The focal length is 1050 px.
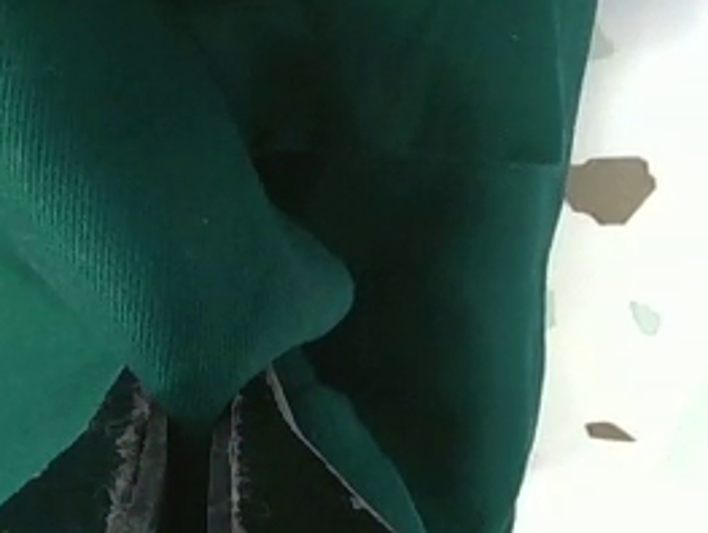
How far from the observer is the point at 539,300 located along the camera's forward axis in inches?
7.59

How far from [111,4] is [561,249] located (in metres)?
0.124

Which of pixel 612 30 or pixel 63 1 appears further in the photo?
pixel 612 30

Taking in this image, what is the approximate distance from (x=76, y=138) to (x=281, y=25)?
52 mm

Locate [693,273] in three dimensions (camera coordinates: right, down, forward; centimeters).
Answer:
(6.8, 0.1, 21.8)

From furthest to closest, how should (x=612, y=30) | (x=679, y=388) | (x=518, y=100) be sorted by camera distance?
(x=679, y=388) > (x=612, y=30) > (x=518, y=100)

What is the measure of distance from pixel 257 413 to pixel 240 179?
0.102 feet

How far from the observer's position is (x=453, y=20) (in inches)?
6.61

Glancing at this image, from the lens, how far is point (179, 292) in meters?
0.118

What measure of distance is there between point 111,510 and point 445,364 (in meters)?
0.094

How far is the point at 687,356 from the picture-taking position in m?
0.225

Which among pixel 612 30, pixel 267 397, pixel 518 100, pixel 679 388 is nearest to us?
pixel 267 397

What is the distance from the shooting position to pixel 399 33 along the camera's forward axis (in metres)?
0.166

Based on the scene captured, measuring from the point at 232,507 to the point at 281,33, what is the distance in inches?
3.54

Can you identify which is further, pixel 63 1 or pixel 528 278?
pixel 528 278

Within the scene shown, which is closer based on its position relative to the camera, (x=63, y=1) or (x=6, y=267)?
(x=63, y=1)

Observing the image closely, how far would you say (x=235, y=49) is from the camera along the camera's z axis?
15.8cm

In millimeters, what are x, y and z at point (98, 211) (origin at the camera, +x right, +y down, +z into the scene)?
(-29, -6, 116)

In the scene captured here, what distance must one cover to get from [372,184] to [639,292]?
77 millimetres

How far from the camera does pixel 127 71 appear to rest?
0.406 feet

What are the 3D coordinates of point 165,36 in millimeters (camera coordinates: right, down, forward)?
(-24, -29, 130)

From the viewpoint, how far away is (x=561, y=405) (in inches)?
9.30

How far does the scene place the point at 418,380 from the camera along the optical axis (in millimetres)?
174
